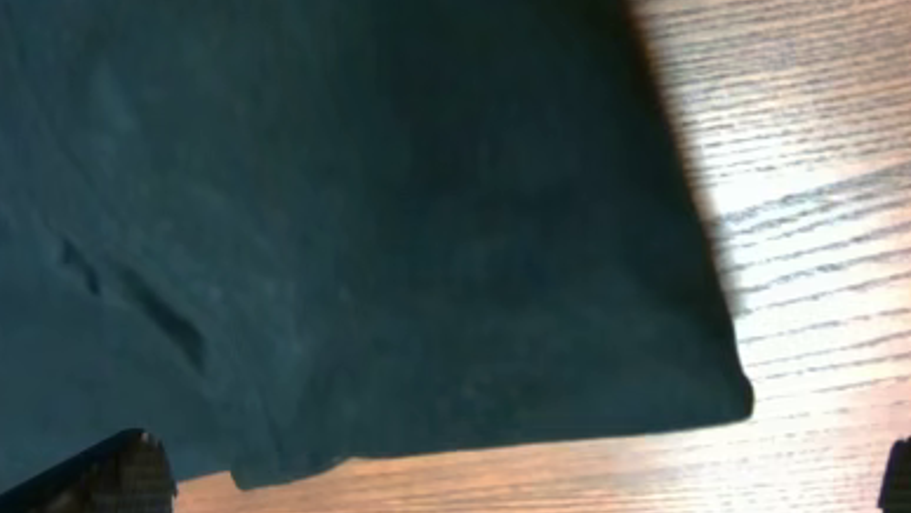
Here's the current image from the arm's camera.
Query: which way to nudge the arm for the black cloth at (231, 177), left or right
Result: Left
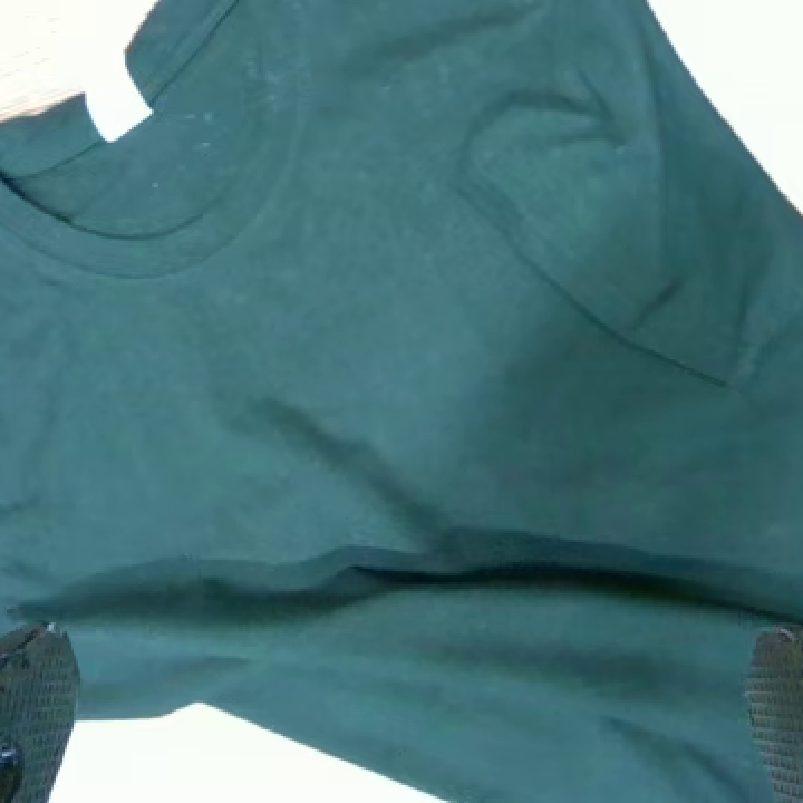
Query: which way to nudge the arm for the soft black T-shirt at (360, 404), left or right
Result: Left
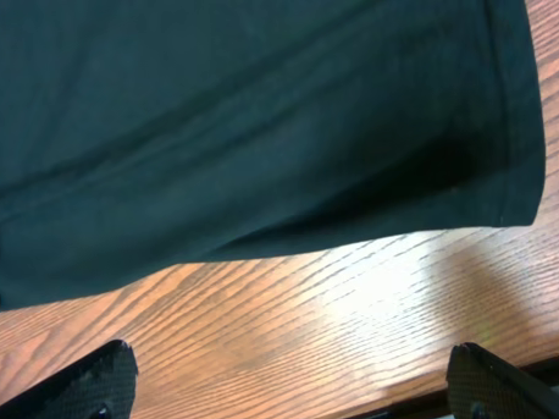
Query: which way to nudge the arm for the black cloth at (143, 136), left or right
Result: Left
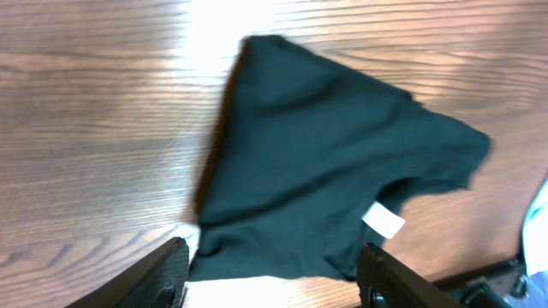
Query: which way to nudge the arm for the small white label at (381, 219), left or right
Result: Right
